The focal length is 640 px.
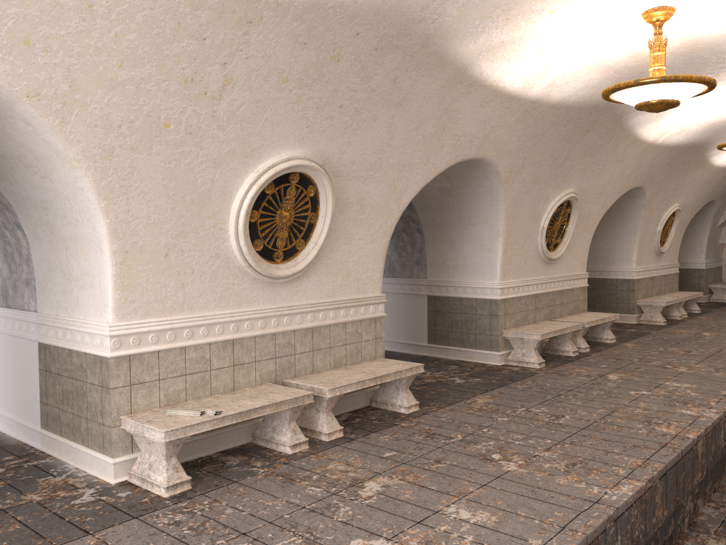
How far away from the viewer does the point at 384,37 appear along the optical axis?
537 cm

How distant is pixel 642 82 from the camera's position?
579 centimetres

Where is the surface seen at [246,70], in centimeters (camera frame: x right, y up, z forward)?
(-88, 153, 487)

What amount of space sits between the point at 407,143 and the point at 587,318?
573 cm

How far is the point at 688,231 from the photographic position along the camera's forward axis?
61.1 ft

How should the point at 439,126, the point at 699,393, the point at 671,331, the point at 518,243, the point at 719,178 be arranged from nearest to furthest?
the point at 439,126, the point at 699,393, the point at 518,243, the point at 671,331, the point at 719,178

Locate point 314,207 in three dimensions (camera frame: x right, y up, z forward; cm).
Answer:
(-49, 65, 645)

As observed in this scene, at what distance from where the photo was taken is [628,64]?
298 inches

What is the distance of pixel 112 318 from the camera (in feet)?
16.2

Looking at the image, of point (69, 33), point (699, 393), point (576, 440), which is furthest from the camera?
point (699, 393)

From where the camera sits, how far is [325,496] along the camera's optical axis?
4.64 m

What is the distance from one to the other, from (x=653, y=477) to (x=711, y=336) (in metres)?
8.30

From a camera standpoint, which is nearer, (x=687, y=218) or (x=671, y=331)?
(x=671, y=331)

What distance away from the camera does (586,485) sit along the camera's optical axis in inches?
189

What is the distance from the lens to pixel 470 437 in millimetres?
6010

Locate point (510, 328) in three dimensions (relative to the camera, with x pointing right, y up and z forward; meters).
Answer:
(2.24, -0.85, 9.73)

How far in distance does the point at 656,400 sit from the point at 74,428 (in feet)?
19.8

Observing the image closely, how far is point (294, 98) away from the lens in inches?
211

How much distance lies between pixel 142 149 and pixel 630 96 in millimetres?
4438

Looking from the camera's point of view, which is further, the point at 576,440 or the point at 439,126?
the point at 439,126

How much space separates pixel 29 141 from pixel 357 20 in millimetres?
2580

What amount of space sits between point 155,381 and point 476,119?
4.46m

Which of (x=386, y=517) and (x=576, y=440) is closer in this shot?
(x=386, y=517)
